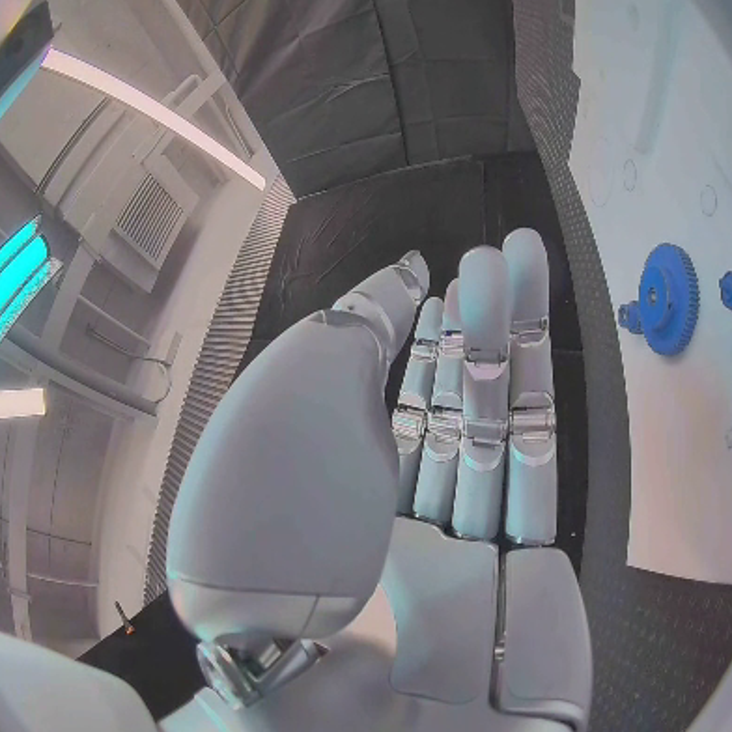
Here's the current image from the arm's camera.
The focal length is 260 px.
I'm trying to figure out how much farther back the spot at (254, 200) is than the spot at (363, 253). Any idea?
approx. 697 mm
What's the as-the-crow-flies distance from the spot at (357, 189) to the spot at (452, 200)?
approx. 488 mm
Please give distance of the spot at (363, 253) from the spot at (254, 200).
approx. 1272 mm
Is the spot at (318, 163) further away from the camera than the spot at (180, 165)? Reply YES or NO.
NO
